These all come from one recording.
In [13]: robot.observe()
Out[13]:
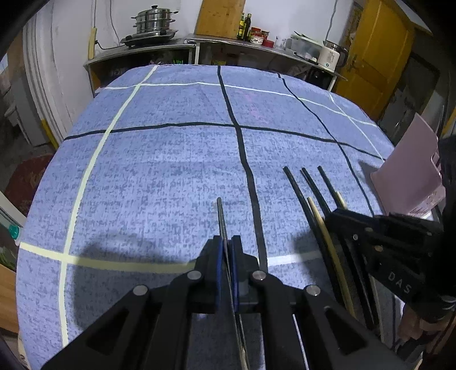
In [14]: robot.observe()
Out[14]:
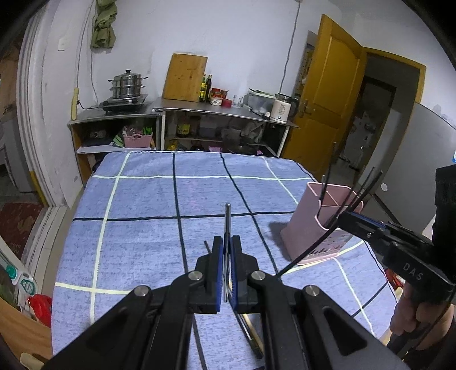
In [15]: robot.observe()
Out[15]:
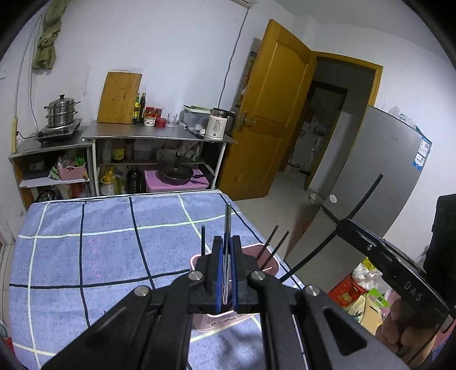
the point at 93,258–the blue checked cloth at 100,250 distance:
0.030 m.
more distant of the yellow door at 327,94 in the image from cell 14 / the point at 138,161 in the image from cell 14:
The yellow door at 327,94 in the image from cell 14.
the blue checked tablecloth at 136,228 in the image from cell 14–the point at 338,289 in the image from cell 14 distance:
0.435 m.
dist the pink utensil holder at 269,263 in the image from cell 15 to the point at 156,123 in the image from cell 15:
1.388 m.
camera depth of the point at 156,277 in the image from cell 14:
0.247 m.
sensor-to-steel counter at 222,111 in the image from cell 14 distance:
1.190 m.
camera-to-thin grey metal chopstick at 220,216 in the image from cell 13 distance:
0.138 m.
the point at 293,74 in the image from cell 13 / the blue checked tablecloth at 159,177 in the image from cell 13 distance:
1.565 m.
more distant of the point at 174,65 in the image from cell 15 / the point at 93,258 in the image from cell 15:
The point at 174,65 in the image from cell 15.
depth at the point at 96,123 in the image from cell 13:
0.179 m.
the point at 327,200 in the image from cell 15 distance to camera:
1.040 m.
